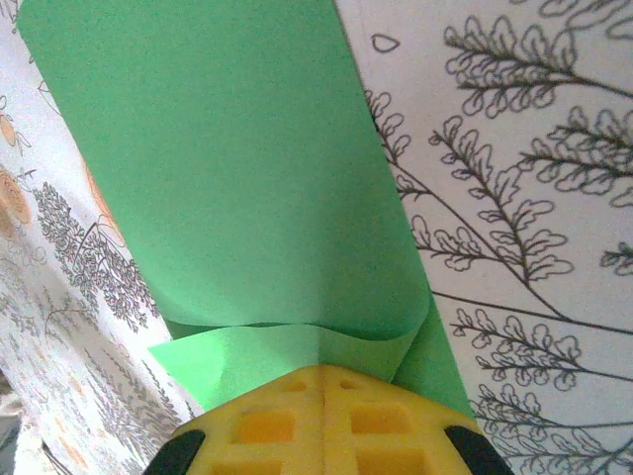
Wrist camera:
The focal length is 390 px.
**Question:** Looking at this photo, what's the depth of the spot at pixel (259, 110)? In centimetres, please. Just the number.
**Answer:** 7.3

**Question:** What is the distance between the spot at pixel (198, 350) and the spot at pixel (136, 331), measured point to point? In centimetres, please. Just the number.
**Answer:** 4.6

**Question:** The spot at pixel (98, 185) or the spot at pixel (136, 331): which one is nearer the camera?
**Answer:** spot at pixel (98, 185)

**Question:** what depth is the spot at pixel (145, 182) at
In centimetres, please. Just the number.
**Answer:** 10.7

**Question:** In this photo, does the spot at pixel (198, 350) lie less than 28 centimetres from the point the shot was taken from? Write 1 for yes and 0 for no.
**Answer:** 1

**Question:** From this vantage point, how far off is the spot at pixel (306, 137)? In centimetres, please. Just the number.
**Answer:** 6.9

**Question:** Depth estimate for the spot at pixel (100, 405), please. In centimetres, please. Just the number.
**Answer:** 24.4

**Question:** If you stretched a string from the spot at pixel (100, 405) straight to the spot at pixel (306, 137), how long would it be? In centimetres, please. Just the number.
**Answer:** 25.6

